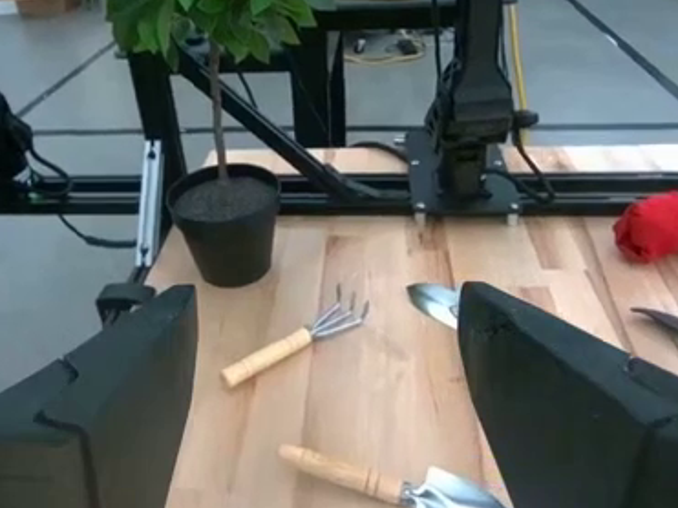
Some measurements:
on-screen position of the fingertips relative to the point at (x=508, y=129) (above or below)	Below
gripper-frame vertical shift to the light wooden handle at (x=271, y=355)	10.1 inches down
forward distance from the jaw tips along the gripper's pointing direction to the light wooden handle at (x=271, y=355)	14.0 inches
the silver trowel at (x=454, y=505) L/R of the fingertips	Right
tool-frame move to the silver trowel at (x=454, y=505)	4.4 inches right; 10.9 inches down; 8.3 inches forward
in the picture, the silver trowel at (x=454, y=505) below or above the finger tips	Below
